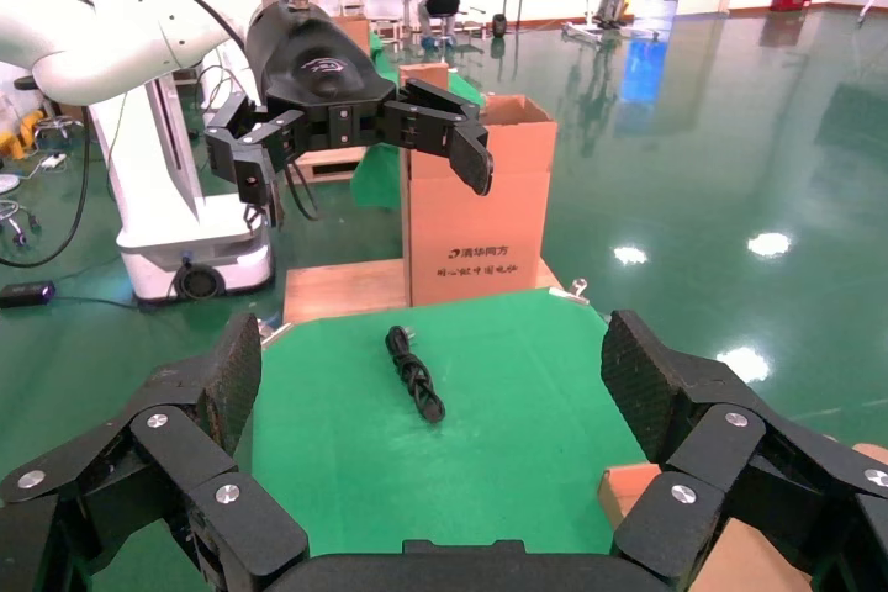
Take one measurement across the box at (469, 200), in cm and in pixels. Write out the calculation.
True span: about 35.8 cm
Opposite edges: (405, 203), (546, 197)
Span in the image = sqrt((546 - 405)^2 + (203 - 197)^2) = 141 px
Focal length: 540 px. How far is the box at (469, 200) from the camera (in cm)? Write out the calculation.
Depth = focal length * true span / span in the image = 540 * 35.8 / 141 = 137.1 cm
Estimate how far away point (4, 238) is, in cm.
241.4
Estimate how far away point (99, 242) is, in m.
2.433
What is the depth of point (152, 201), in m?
1.883
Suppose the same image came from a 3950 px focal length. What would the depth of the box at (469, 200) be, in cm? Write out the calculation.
Depth = focal length * true span / span in the image = 3950 * 35.8 / 141 = 1002.9 cm
